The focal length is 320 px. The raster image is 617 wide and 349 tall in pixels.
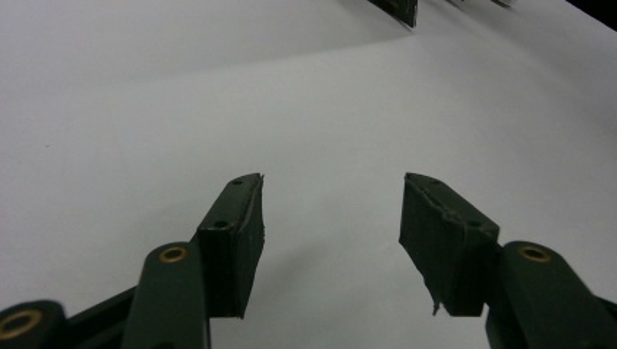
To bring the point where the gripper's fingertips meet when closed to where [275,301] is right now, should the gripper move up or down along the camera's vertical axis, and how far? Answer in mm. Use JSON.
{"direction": "down", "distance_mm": 43}

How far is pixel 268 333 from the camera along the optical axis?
118mm

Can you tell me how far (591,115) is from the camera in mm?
273

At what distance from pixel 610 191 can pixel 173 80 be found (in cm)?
29.7

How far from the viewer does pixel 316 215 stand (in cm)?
15.4

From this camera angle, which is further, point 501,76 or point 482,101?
point 501,76

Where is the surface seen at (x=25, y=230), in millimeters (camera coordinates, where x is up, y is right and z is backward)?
(-22, -110, -122)

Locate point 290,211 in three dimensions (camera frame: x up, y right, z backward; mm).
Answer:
(-17, -9, -152)

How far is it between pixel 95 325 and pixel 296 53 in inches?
8.34

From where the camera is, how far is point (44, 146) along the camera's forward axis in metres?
0.145

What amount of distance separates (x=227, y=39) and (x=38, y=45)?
0.360ft

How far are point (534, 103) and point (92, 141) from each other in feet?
1.041

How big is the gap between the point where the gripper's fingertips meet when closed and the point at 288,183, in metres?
0.052

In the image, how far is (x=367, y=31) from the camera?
27.4cm

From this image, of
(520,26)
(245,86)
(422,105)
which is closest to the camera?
(245,86)

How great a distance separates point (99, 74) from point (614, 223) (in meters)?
0.324

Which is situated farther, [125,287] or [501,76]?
[501,76]

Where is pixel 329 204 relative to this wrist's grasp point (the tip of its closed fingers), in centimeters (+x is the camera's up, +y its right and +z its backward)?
(-0.7, 0.1, -4.6)

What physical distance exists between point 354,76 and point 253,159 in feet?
0.359

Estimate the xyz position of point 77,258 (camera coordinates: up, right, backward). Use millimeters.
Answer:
(-32, -88, -120)

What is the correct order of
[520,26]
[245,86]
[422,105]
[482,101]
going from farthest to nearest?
[520,26], [482,101], [422,105], [245,86]

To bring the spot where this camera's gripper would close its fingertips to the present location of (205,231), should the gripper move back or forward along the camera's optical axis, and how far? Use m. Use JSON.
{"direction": "back", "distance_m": 0.044}

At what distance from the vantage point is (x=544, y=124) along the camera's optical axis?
0.248m

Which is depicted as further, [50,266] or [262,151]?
[262,151]

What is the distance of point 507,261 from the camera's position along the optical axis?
64 mm

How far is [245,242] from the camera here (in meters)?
0.077

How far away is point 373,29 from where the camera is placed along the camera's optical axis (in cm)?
27.7
